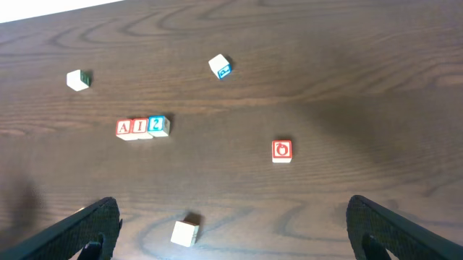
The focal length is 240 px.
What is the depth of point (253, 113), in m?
0.437
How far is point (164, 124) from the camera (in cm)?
42.8
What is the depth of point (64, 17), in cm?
61.3
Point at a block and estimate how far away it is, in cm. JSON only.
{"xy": [221, 67], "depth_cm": 45.0}
